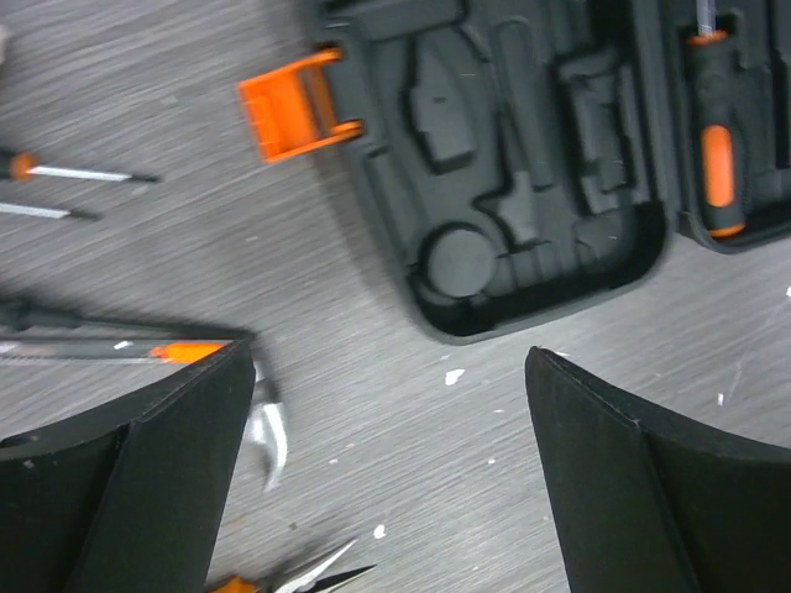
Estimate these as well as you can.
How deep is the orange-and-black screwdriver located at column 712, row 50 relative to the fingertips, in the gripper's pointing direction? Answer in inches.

5.9 inches

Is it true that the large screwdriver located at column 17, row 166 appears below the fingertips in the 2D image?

No

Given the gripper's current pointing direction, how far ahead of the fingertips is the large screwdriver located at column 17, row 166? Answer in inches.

3.4 inches

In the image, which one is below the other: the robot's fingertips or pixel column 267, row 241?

The robot's fingertips

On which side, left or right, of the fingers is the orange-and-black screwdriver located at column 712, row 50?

Right

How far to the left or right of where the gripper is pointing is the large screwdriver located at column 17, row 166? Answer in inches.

Left by 6.1 inches

